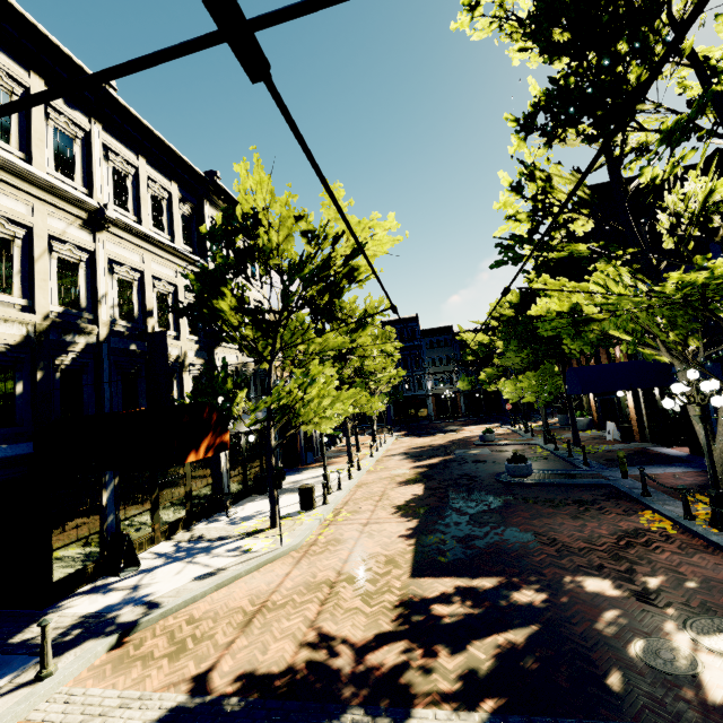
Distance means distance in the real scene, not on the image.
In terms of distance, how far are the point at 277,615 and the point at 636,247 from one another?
43.2ft

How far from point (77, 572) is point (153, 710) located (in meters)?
5.60

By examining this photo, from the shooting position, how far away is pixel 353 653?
5.82 m

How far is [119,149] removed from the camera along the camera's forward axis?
11.9 metres

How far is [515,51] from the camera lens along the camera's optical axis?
447 inches

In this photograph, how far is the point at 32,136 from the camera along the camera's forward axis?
30.1 feet

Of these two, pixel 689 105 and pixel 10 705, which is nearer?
pixel 10 705

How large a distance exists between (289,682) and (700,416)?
1018 centimetres

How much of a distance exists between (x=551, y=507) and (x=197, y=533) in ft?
37.9

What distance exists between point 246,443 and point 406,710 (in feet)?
44.9

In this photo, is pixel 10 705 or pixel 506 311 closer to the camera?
pixel 10 705

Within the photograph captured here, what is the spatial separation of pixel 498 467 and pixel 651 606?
11514 mm

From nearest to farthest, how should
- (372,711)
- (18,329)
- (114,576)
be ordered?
(372,711) < (18,329) < (114,576)

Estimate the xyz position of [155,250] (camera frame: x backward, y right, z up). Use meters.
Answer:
(-12.84, -7.32, 3.95)

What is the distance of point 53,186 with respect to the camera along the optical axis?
9.37 m

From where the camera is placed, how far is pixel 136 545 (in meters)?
10.8

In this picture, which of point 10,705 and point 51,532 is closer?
point 10,705

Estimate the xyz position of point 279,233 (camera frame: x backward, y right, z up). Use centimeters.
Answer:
(-1164, -264, 413)

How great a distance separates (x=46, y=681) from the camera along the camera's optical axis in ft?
18.8

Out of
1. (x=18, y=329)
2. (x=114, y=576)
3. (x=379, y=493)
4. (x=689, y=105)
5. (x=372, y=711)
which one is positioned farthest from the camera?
(x=379, y=493)

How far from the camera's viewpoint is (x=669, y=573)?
23.2 ft

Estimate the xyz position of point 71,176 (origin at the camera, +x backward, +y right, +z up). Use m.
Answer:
(-10.33, -8.28, 5.28)

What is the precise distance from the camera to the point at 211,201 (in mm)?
16375
